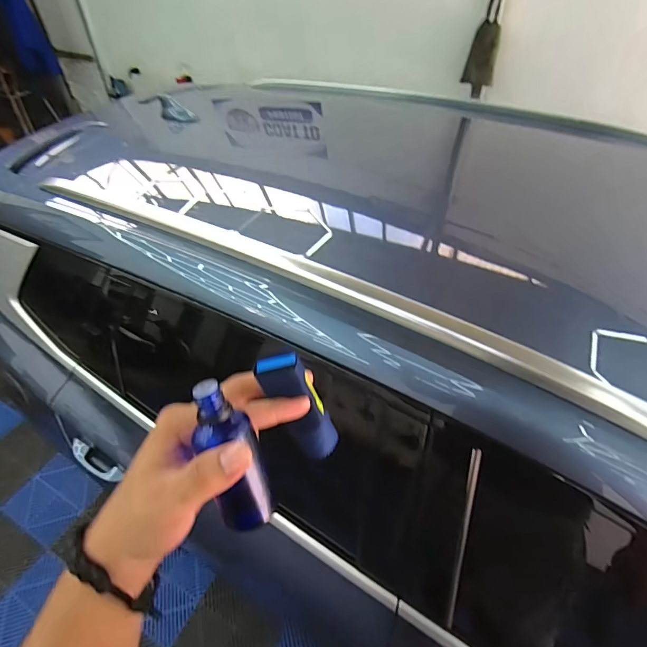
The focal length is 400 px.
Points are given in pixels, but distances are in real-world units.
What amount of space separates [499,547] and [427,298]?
1.53 metres

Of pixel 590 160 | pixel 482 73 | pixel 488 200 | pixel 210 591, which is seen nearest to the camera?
pixel 590 160

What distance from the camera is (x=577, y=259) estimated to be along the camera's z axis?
1.68 meters

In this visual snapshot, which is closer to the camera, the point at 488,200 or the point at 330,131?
the point at 488,200

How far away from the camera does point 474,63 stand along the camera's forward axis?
218.7cm

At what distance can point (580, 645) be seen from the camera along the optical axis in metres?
0.82

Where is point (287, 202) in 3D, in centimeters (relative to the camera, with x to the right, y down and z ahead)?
(-22.4, -74.6, 249.8)

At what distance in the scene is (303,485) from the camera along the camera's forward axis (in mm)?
1120

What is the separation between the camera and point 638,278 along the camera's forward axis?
4.823ft

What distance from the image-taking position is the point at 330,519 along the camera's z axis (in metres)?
1.07

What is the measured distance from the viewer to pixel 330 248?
255.2 centimetres

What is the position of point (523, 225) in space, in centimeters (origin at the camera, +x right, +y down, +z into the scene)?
(91.3, -44.6, 184.1)

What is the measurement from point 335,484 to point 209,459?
933 mm

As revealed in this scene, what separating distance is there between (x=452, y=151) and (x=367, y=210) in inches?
23.02

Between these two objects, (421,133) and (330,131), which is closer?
(421,133)

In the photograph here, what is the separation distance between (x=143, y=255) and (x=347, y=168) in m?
2.01

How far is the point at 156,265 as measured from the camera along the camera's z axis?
1056mm

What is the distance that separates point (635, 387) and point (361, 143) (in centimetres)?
209.3

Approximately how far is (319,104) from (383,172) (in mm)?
593

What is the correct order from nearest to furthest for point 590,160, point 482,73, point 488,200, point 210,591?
point 590,160 → point 210,591 → point 488,200 → point 482,73

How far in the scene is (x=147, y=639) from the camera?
1628mm

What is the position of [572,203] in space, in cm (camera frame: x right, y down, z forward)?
(102.8, -49.5, 166.4)

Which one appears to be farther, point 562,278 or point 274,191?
point 274,191
